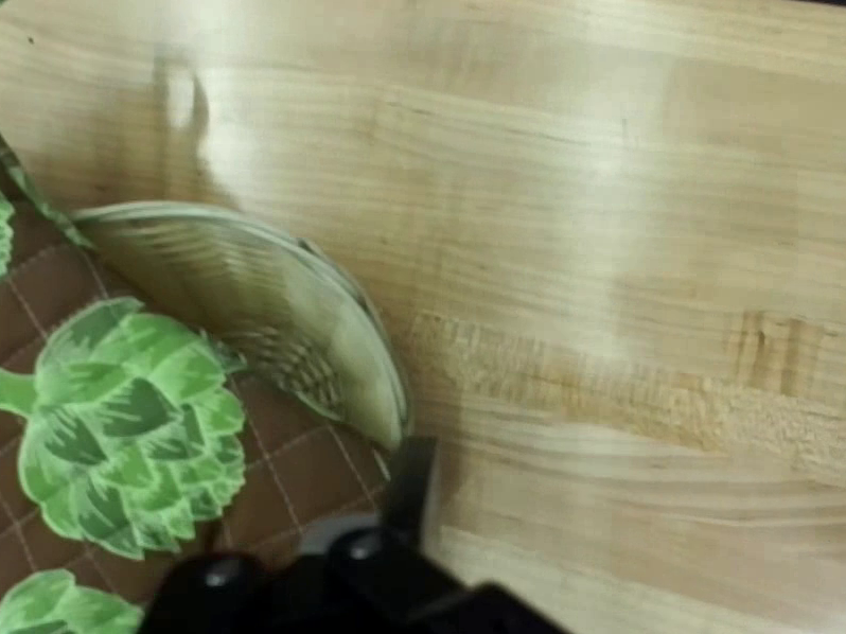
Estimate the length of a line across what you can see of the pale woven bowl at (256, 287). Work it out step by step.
Real size ≈ 11.1 cm
Opposite edges: (128, 203), (405, 391)
Apparent size = sqrt((405 - 128)^2 + (391 - 203)^2) = 335 px
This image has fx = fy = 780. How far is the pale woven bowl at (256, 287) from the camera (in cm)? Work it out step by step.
Distance = focal length * real size / apparent size = 780 * 11.1 / 335 = 25.8 cm
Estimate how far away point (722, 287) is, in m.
0.276
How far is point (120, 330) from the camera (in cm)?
23.1
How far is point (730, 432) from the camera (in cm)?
27.9
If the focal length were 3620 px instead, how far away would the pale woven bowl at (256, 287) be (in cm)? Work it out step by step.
Distance = focal length * real size / apparent size = 3620 * 11.1 / 335 = 119.9 cm
